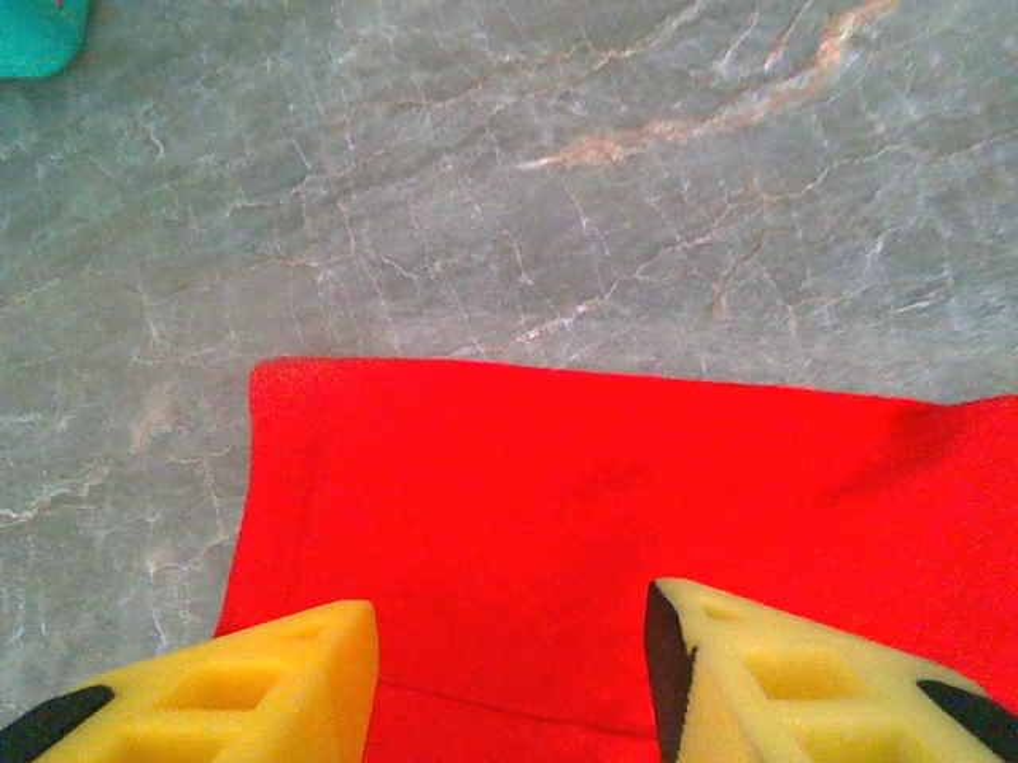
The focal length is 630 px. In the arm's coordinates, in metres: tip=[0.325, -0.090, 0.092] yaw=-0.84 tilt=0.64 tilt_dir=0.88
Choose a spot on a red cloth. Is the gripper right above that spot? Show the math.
Red cloth: pixel (500, 504)
Going straight down, the gripper lands at: (545, 561)
Gap right in the picture ≈ -0.012 m
Gap up in the picture ≈ 0.015 m
Picture right, in the arm's axes = (cos(yaw), sin(yaw)) = (cos(-0.84), sin(-0.84)) = (0.667, -0.745)
Picture up, in the arm's axes = (-sin(yaw), cos(yaw)) = (0.745, 0.667)
Move = gap right · picture right + gap up · picture up = -0.012 · (0.667, -0.745) + 0.015 · (0.745, 0.667) = (0.003, 0.019) m
Target = tip + move = (0.325, -0.090) + (0.003, 0.019) = (0.328, -0.071) m
Length of the move = √(0.003² + 0.019²) = 0.019 m
Lined up (within 0.02 m)? 0.019 < 0.02, so yes
